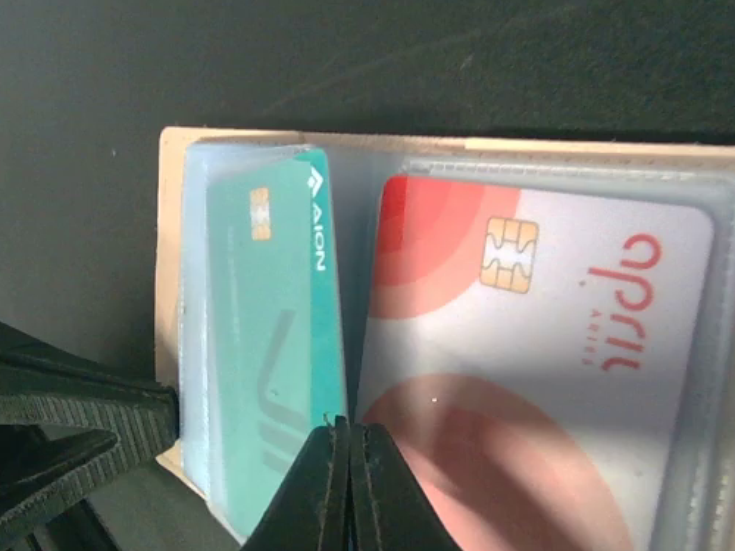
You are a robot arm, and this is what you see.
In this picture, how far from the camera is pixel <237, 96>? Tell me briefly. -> 15.2 cm.
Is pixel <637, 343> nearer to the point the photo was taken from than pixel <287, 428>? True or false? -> true
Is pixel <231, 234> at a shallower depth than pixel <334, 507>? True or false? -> false
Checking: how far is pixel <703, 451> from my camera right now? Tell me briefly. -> Approximately 7.8 cm.
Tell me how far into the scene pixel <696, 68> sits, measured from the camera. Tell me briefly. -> 8.1 cm from the camera.
